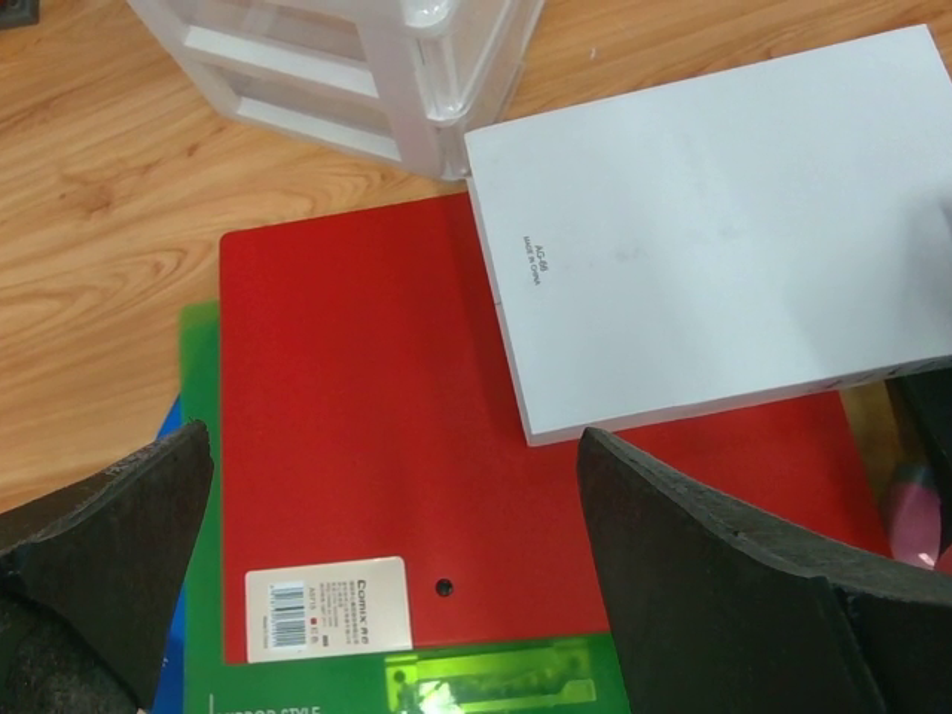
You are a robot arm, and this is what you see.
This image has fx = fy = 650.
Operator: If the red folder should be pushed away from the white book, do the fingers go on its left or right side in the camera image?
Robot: right
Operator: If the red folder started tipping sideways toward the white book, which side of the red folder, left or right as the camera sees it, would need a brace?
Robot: right
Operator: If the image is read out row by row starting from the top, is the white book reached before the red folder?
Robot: yes
